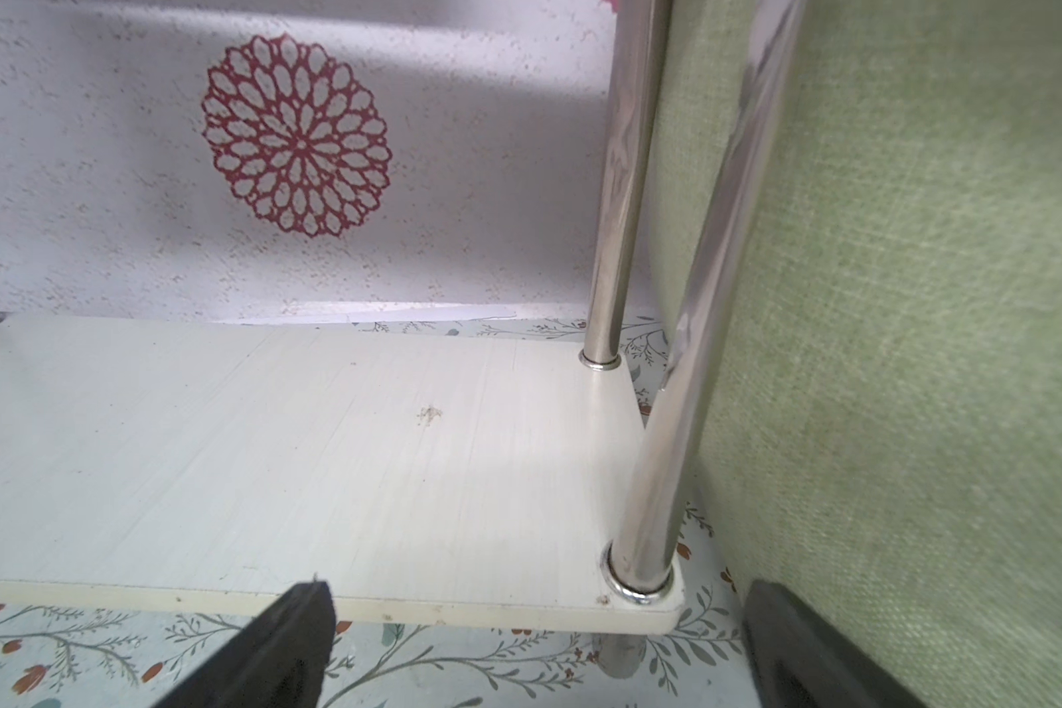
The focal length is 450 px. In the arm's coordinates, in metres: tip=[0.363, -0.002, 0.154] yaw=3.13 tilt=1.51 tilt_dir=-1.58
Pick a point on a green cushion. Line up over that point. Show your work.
Green cushion: at (974, 311)
Spot straight below the gripper: below the picture
Gap right in the picture ≈ 0.085 m
Gap up in the picture ≈ 0.025 m
Picture right, in the arm's axes = (cos(yaw), sin(yaw)) = (cos(3.13), sin(3.13)) = (-1.000, 0.012)
Picture up, in the arm's axes = (-sin(yaw), cos(yaw)) = (-0.012, -1.000)
Move = gap right × picture right + gap up × picture up = 0.085 × (-1.000, 0.012) + 0.025 × (-0.012, -1.000) = (-0.085, -0.024) m
Goal = tip + move = (0.363, -0.002) + (-0.085, -0.024) = (0.278, -0.026) m
Distance to move = √((-0.085)² + (-0.024)²) = 0.088 m
Lined up already (within 0.02 m)? 0.088 ≥ 0.02, so no
